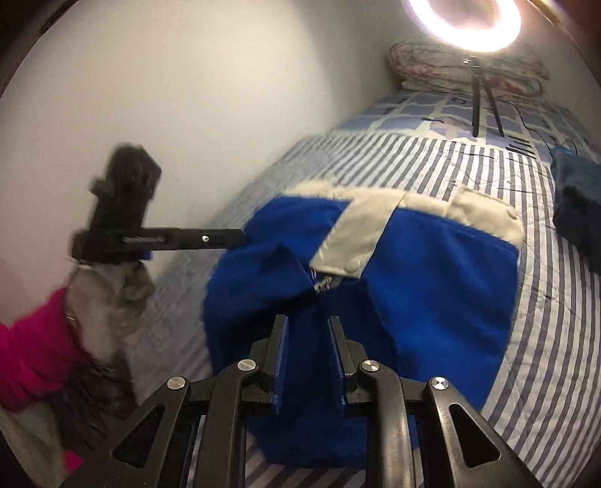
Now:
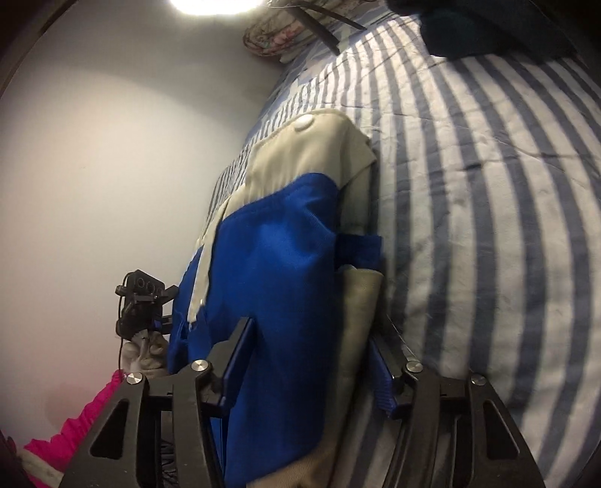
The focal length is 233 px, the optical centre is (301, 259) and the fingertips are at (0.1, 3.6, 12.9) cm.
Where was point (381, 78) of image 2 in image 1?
[518, 204]
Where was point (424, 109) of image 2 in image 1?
[537, 251]
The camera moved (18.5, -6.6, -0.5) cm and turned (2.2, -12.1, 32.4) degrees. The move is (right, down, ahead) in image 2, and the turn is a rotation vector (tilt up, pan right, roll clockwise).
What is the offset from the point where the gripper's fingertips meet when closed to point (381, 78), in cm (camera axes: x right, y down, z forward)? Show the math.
Match in image 1: (518, 204)
Lens distortion: too large to triangulate
Estimated depth ≈ 16.2 cm
Right of the camera ≈ 7.7 cm
Down from the camera ≈ -17.3 cm
From the fingertips = (right, down, depth) − fingertips = (7.7, -17.3, 16.2) − (0.1, 3.6, 12.9) = (7.6, -20.9, 3.3) cm
If I closed now, would that point be between the fingertips? no
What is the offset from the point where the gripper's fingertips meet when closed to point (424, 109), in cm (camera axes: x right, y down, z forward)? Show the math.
Match in image 1: (537, 251)
Lens distortion: too large to triangulate
Estimated depth ≈ 11.7 cm
Right of the camera ≈ 8.3 cm
Down from the camera ≈ -10.1 cm
From the fingertips = (right, down, depth) − fingertips = (8.3, -10.1, 11.7) − (0.1, 3.6, 12.9) = (8.2, -13.7, -1.2) cm
If I closed now, would that point be between the fingertips? no
